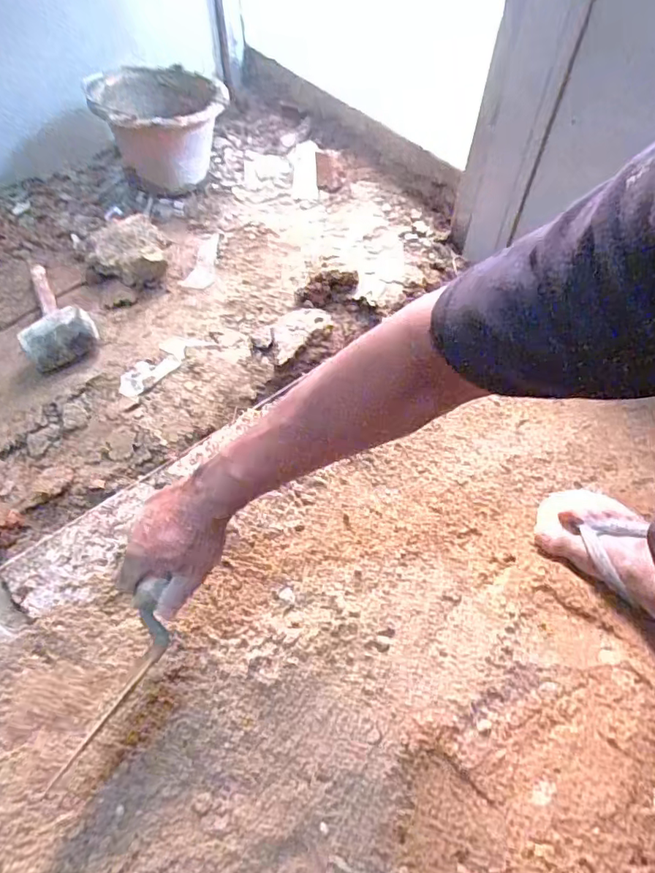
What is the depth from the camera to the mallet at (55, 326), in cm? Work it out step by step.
Edge pixels: (30, 269), (99, 341)
Actual size across the line of sight ≈ 16.0 cm
Size in pixels = √((99 - 30)² + (341 - 269)²) = 100 px
Focal length ≈ 560 px
Depth = focal length · actual size / size in pixels = 560 · 16.0 / 100 = 89.6 cm
